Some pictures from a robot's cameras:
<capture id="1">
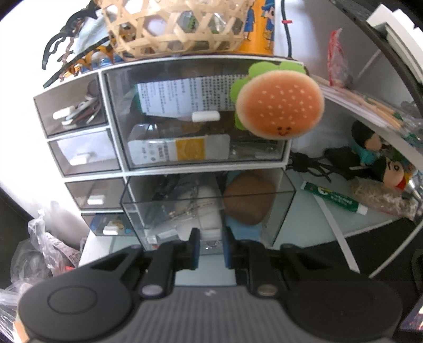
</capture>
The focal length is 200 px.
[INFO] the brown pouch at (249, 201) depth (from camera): 6.0 inches.
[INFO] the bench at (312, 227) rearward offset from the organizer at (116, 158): 2.7 inches.
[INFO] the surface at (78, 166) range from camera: 6.0 inches.
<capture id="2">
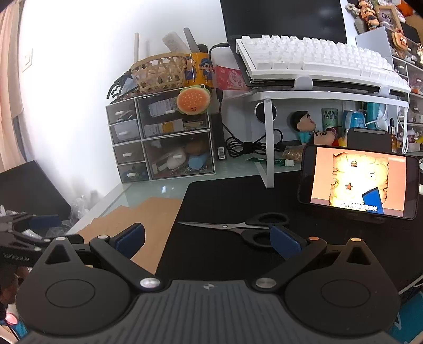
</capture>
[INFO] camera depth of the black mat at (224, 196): 12.0 inches.
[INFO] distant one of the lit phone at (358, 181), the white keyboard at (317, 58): The white keyboard.
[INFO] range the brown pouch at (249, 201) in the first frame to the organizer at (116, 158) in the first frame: 4.6 inches.
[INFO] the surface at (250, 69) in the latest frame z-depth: 9.3 inches.
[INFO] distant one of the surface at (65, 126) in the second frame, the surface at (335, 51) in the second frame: The surface at (65, 126) in the second frame.
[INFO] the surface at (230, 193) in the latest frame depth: 12.2 inches.
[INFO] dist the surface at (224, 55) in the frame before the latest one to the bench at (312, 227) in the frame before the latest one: 8.5 inches.
